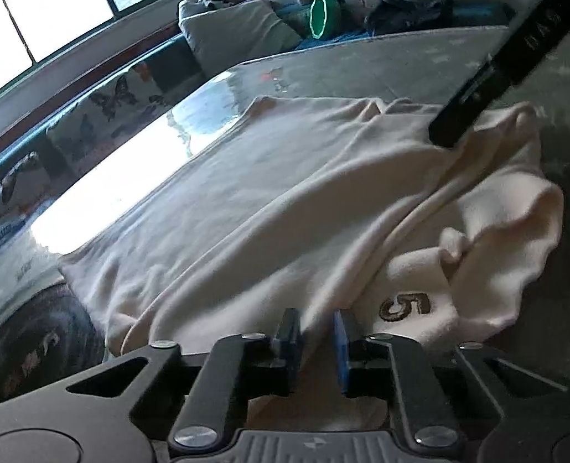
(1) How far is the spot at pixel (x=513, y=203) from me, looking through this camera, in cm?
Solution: 16.9 centimetres.
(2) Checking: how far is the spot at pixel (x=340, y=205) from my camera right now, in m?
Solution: 0.215 metres.
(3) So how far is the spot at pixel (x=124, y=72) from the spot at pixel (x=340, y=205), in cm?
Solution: 200.7 centimetres.
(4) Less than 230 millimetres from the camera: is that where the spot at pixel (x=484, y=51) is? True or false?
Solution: False.
